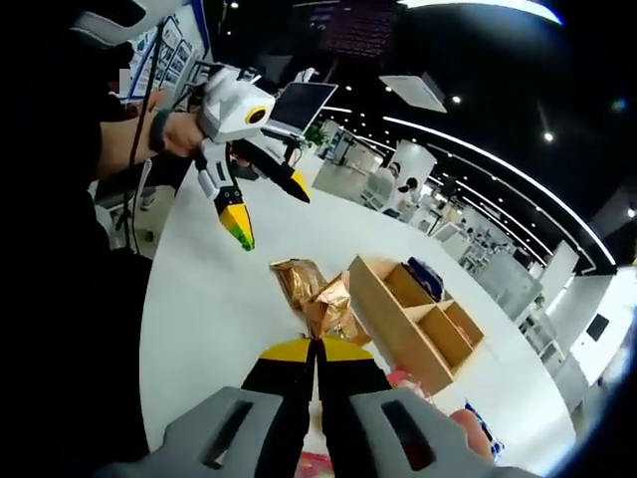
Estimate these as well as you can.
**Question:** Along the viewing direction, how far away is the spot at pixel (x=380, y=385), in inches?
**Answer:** 2.5 inches.

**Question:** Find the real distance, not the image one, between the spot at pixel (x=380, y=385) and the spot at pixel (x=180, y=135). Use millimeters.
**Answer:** 289 millimeters.

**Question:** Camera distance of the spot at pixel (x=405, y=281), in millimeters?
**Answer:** 314 millimeters.

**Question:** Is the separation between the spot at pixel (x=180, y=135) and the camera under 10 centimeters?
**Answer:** No.

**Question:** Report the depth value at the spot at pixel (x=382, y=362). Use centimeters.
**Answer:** 19.0 centimeters.

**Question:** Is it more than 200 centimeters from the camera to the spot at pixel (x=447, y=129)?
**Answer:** Yes.

